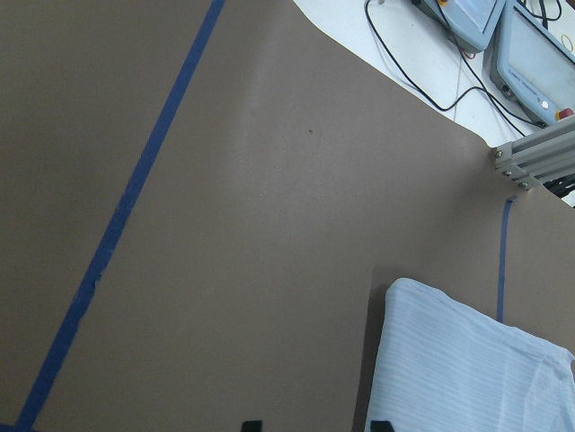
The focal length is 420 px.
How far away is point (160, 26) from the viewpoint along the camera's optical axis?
0.338 m

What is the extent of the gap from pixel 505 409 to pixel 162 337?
35.0 cm

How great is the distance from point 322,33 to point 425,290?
0.274 m

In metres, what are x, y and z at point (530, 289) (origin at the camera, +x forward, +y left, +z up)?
(0.497, -0.289, -0.084)

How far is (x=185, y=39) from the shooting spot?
34.7cm

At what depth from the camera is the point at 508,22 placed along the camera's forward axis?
783mm

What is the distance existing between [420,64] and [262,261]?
1.632 feet

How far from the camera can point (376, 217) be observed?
0.405 metres

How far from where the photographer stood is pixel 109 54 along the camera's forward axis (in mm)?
312

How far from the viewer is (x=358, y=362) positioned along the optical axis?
0.356 meters

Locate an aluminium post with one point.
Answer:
[530,162]

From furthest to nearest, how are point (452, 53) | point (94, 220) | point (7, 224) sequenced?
1. point (452, 53)
2. point (94, 220)
3. point (7, 224)

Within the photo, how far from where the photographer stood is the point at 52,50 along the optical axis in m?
0.292

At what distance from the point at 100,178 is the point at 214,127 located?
99 mm

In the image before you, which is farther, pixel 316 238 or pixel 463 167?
pixel 463 167

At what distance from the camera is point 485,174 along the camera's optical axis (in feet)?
1.653

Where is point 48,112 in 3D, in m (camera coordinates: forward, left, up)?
(0.281, 0.161, 0.072)

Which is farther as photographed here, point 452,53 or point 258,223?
point 452,53
